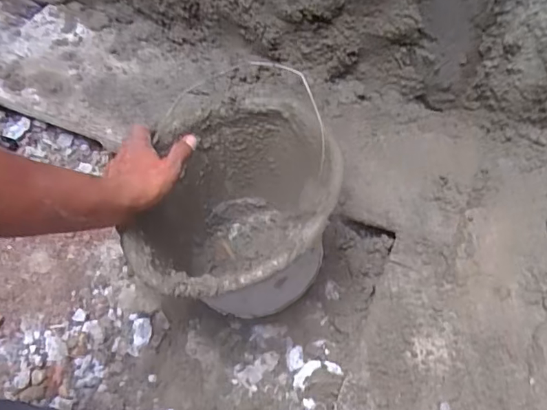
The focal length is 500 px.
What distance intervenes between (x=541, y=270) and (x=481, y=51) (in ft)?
1.29

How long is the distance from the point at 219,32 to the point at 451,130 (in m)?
0.50

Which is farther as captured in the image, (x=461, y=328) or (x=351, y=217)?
(x=351, y=217)

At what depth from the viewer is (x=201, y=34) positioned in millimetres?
1064

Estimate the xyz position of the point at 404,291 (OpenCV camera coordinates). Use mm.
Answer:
(193, 128, 711)

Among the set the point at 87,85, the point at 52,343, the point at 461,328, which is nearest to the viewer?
the point at 461,328

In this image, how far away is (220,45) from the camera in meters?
1.07

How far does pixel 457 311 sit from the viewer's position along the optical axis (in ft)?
2.25

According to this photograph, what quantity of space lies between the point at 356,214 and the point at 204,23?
52.2cm

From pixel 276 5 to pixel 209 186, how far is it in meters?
0.40

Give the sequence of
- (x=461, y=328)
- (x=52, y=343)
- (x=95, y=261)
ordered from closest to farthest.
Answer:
1. (x=461, y=328)
2. (x=52, y=343)
3. (x=95, y=261)

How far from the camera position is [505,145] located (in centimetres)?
90.4

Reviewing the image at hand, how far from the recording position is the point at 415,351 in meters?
0.65

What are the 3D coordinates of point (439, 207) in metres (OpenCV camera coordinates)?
(0.273, 0.006, 0.805)

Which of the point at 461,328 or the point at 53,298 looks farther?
the point at 53,298

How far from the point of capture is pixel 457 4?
32.73 inches

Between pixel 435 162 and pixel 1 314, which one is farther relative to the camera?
pixel 435 162

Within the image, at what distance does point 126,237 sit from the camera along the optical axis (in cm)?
60.3

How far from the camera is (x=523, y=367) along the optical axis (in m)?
0.62

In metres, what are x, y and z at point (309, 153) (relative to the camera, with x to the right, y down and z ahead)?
(0.055, -0.073, 0.733)

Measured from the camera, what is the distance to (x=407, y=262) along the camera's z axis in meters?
0.74

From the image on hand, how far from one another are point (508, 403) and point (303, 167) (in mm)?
426

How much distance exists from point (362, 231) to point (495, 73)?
376 mm
